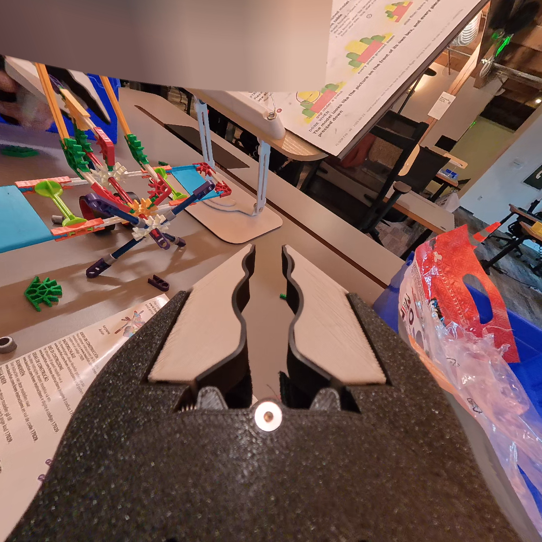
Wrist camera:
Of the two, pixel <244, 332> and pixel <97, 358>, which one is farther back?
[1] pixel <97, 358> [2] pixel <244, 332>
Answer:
1
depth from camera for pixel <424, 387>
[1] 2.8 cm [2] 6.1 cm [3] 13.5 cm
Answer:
2
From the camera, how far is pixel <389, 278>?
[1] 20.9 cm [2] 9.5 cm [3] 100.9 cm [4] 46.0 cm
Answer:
4
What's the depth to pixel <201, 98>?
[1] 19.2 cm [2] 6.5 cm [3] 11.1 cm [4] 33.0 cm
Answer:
4
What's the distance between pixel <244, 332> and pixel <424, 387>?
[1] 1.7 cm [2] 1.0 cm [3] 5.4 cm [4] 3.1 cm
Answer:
3
